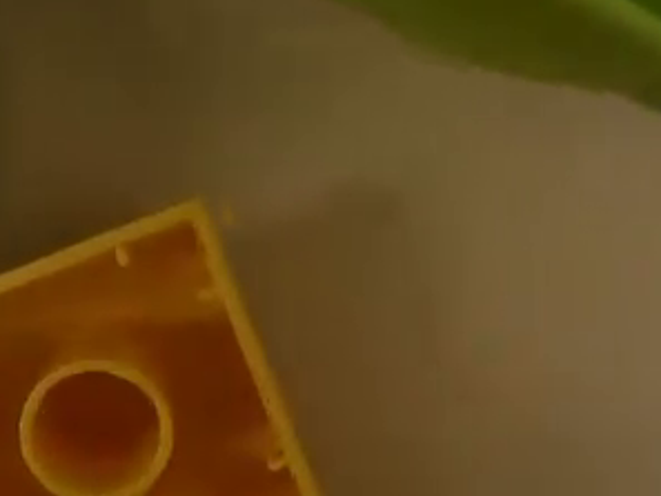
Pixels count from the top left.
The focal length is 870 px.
[request] Is pixel 399,125 at less than 15 cm from the camera? Reply YES or NO.
[reply] YES.
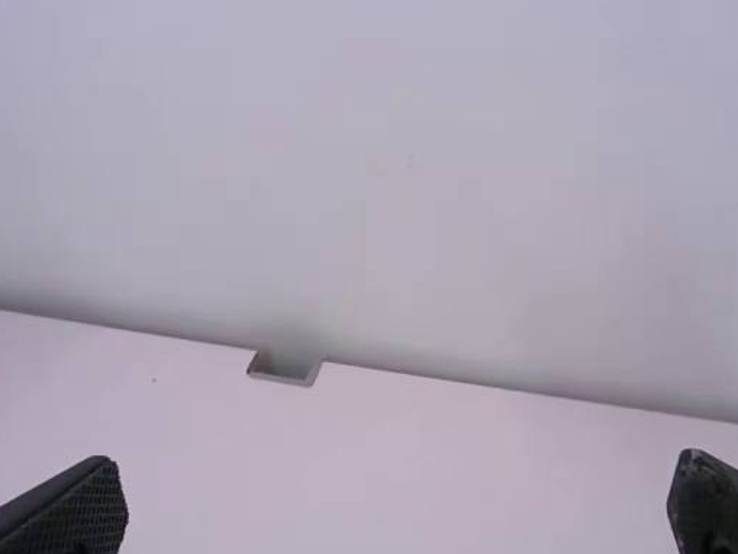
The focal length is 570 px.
[request] Is pixel 177,76 at less than 71 cm from the camera? Reply YES or NO.
[reply] YES.
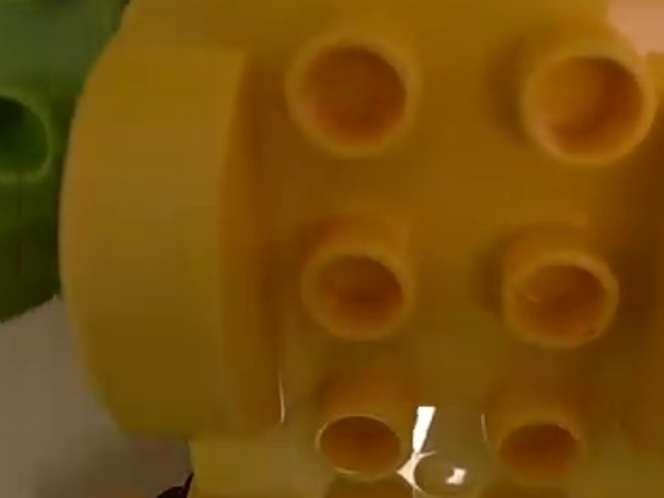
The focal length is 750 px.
[request] Is pixel 23,356 at less than 22 cm from the camera? Reply YES or NO.
[reply] YES.
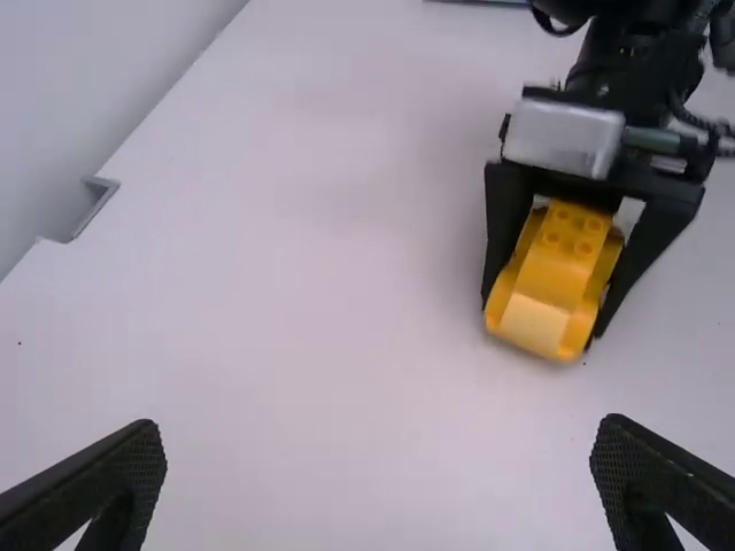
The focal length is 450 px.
[request] Is pixel 534,250 at less than 45 cm from the camera? Reply YES or NO.
[reply] YES.
